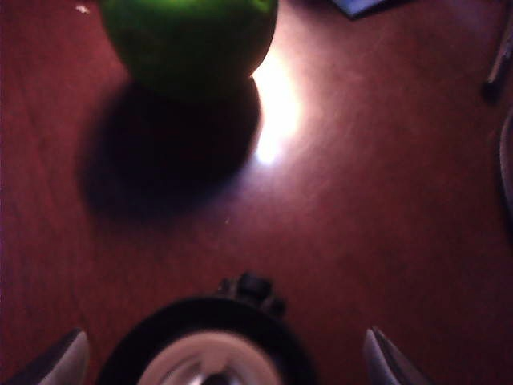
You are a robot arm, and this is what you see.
<question>In gripper-forward terms, how far away is the green apple from the tips (cm)? Leave out the unit.</question>
<answer>8.7</answer>
<question>What's the planar correction from the current tool axis to the green apple (cm)? Leave out the unit. Positive means right and down.</question>
<answer>(-2.0, -5.4)</answer>
